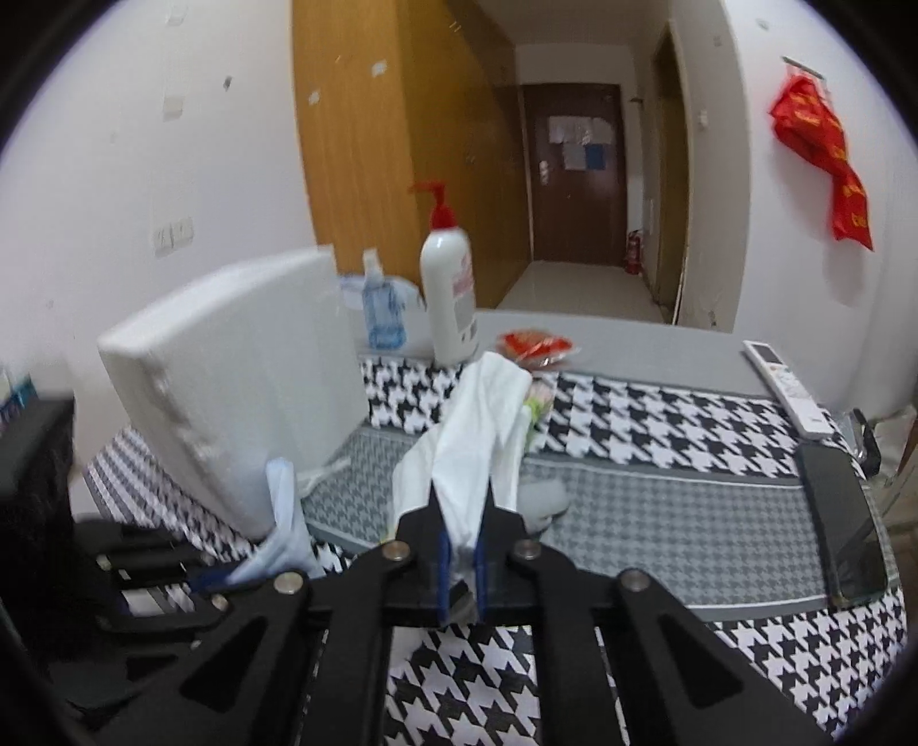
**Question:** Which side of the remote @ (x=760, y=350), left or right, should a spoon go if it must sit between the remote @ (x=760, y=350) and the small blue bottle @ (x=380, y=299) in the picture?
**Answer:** Left

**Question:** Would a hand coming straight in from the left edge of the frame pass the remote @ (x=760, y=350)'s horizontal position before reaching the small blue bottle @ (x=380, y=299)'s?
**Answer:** No

